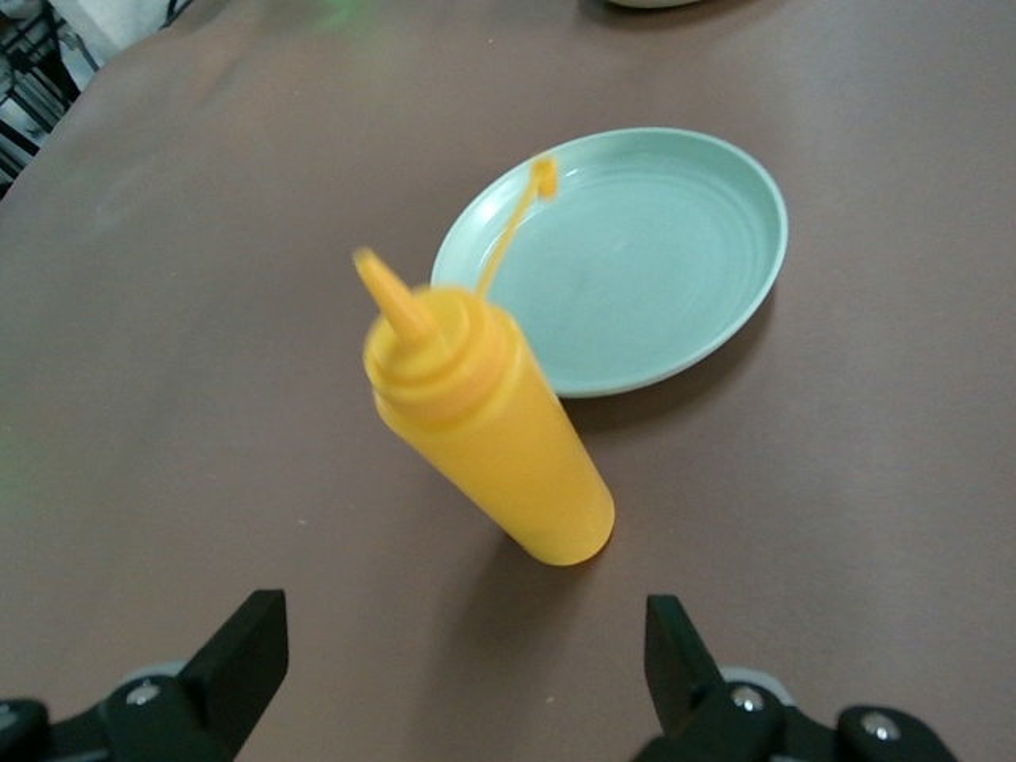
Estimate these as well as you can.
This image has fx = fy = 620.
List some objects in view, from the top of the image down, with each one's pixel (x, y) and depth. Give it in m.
- light green plate: [654, 246], 0.352 m
- yellow squeeze bottle: [450, 370], 0.160 m

